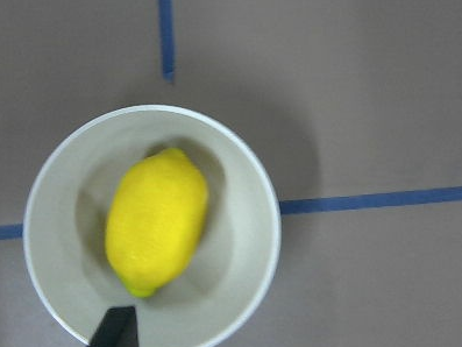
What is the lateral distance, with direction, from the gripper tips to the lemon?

7.6 cm to the left.

